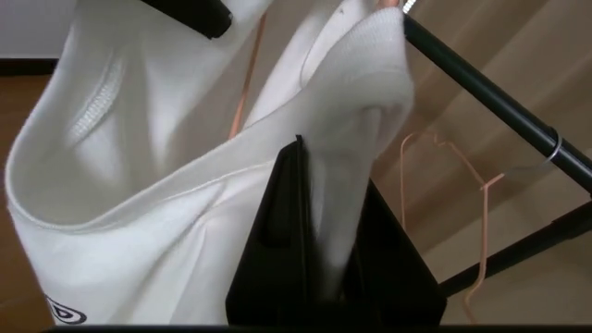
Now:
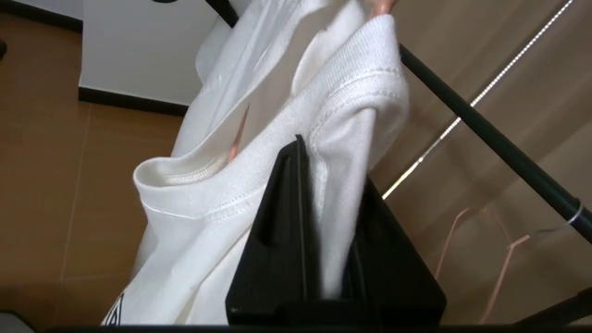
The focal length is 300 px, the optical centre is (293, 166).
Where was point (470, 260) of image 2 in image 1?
[417, 182]
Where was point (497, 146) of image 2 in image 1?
[463, 77]
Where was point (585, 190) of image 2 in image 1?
[521, 98]
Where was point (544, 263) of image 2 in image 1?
[485, 173]
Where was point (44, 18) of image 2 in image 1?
out of view
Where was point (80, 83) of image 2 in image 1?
out of view
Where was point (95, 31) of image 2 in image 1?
out of view
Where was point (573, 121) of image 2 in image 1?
[511, 25]
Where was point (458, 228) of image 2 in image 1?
[402, 154]
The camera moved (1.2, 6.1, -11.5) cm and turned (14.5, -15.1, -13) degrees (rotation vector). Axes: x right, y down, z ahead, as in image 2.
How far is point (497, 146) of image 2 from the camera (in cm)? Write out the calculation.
Match in image 1: (463, 77)
Lens distortion: small
Corrected for the turn = (463, 77) rotated by (-14.5, 15.1, 13) degrees = (592, 202)
Disparity in x = 592 − 497 = 95 px
Pixels from centre = 592 − 293 = 299 px
Depth = (focal length × move right − pixels from centre × move ahead) ÷ disparity = (300 × 1.2 − 299 × (-11.5)) ÷ 95 = (360 − (-3438.5)) ÷ 95 = 3798.5 ÷ 95 = 40.0 cm
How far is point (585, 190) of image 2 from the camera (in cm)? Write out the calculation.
Match in image 1: (521, 98)
Lens distortion: small
Corrected for the turn = (521, 98) rotated by (-14.5, 15.1, 13) degrees = (684, 245)
Disparity in x = 684 − 585 = 99 px
Pixels from centre = 684 − 293 = 391 px
Depth = (focal length × move right − pixels from centre × move ahead) ÷ disparity = (300 × 1.2 − 391 × (-11.5)) ÷ 99 = (360 − (-4496.5)) ÷ 99 = 4856.5 ÷ 99 = 49.1 cm
